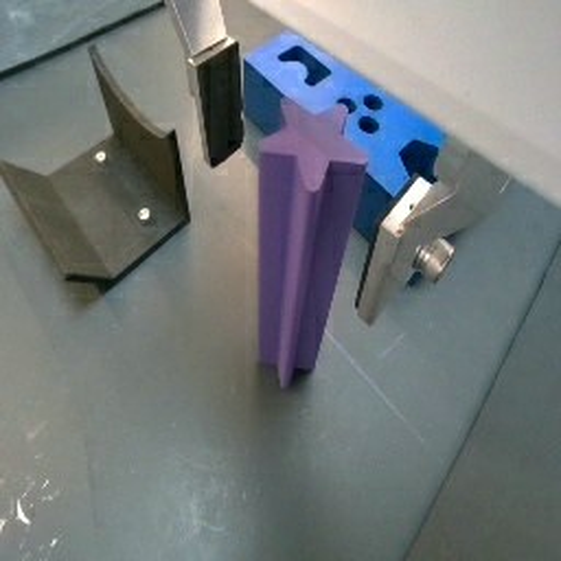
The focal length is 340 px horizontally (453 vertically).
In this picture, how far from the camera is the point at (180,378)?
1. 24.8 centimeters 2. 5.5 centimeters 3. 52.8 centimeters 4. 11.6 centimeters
1
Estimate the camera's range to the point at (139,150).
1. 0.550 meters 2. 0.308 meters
2
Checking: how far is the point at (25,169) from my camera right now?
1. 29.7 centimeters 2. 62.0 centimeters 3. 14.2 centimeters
1
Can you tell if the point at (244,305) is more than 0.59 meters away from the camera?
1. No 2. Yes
1
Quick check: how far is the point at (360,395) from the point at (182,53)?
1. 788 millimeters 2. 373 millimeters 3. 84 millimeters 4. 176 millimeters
2
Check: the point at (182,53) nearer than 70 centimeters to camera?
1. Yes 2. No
1
